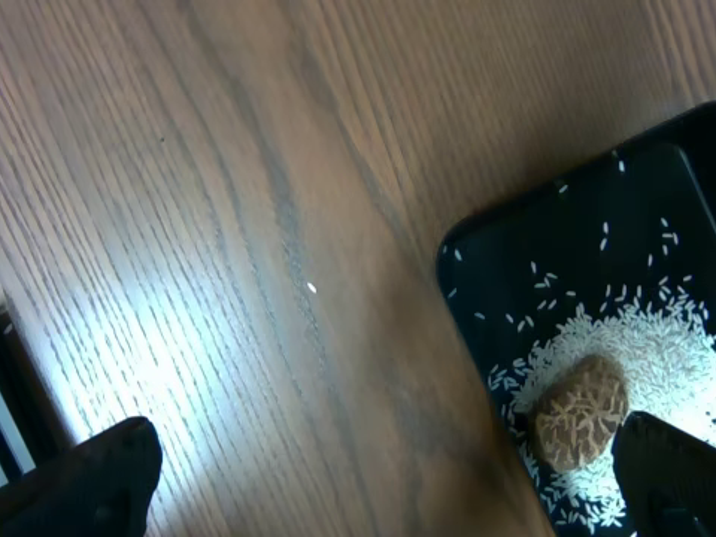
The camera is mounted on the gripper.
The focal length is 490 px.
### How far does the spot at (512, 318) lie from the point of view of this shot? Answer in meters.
The spot at (512, 318) sits about 0.265 m away.

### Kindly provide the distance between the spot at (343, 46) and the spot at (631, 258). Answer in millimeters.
200 mm or so.

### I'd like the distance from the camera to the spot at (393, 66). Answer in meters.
The depth is 0.260 m.

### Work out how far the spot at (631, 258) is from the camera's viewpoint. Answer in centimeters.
Around 26.9 cm.

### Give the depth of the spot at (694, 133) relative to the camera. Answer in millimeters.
Close to 256 mm.

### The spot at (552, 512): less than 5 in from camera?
no

